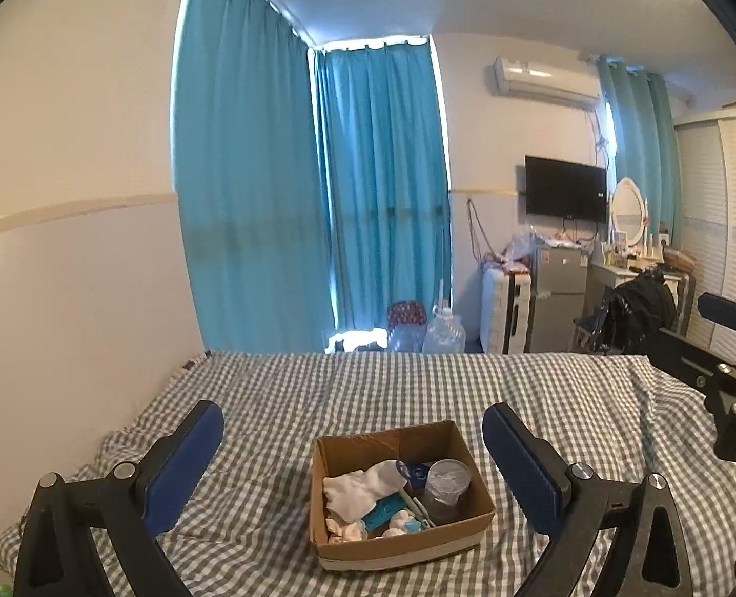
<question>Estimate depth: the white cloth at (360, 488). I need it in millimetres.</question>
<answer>361 mm</answer>
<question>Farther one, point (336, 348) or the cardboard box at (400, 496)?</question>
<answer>point (336, 348)</answer>
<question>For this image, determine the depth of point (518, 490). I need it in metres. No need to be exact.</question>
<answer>0.08 m</answer>
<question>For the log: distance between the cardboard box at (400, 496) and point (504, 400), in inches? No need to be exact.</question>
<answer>12 in</answer>
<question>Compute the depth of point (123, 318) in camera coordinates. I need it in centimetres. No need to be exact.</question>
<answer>54 cm</answer>
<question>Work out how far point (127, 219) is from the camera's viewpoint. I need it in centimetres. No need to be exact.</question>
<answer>55 cm</answer>
